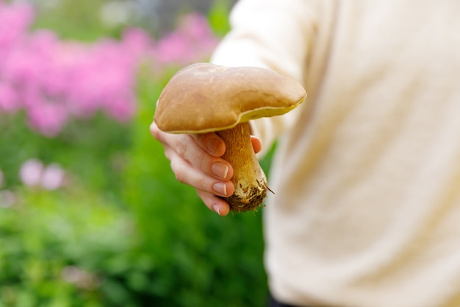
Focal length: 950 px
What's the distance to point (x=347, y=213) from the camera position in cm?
About 101.8 centimetres
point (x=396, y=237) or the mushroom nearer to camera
The mushroom
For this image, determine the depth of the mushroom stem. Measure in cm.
About 84.3 centimetres
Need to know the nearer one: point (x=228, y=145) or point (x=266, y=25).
Point (x=228, y=145)
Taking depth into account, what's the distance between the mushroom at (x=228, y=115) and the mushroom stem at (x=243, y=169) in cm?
About 8.4 centimetres
